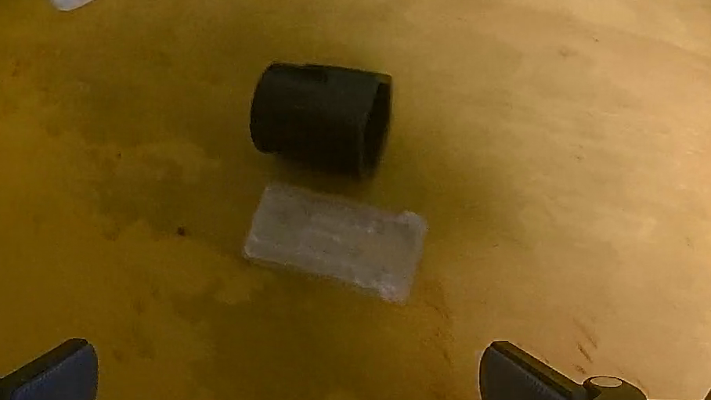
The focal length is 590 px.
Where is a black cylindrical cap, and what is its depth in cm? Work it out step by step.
Location: (322, 117)
Endpoints: (252, 103), (387, 128)
Size in pixels = sqrt((387 - 252)^2 + (128 - 103)^2) = 137 px
Real size: about 5.4 cm
Distance from the camera = focal length * real size / size in pixels = 590 * 5.4 / 137 = 23.3 cm
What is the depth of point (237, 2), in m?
0.292
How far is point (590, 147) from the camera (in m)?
0.225
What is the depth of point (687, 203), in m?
0.207
